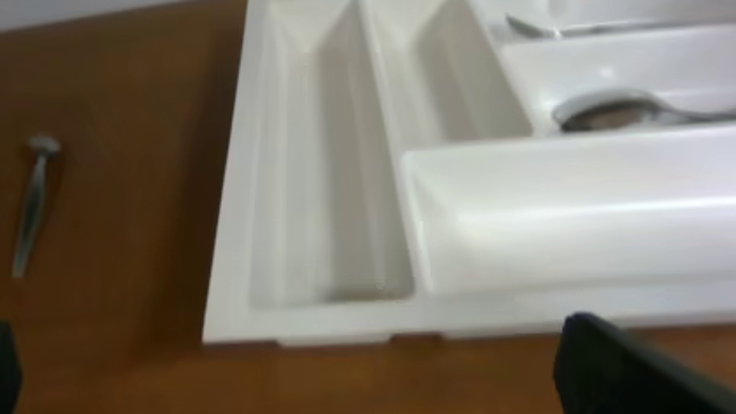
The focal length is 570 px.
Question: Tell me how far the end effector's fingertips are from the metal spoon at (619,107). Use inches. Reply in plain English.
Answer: Straight-line range from the fingertips to the metal spoon at (619,107): 14.6 inches.

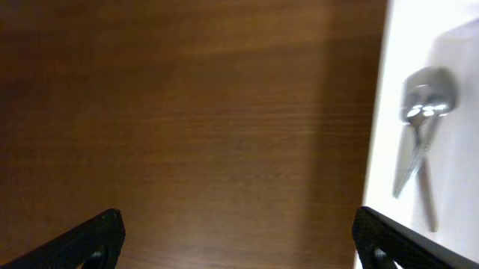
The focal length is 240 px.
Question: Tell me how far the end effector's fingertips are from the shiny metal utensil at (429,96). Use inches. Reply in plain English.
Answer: Straight-line range from the fingertips to the shiny metal utensil at (429,96): 9.0 inches.

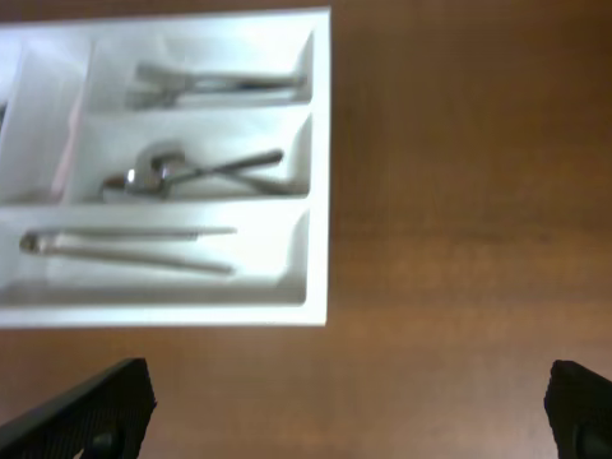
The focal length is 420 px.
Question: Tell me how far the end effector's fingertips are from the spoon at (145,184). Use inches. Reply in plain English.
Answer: Straight-line range from the fingertips to the spoon at (145,184): 16.3 inches.

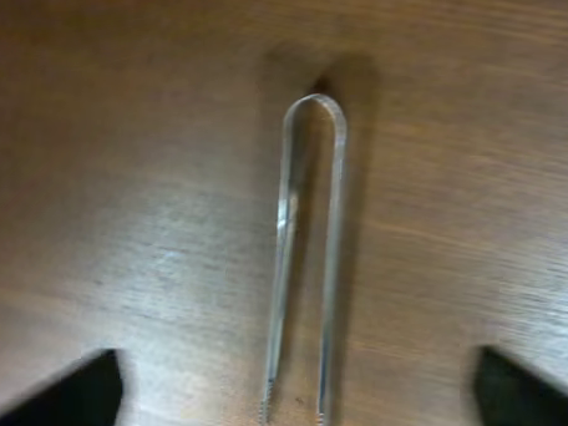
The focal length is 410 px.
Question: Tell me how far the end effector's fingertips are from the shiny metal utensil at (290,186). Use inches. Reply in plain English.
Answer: Straight-line range from the fingertips to the shiny metal utensil at (290,186): 4.1 inches.

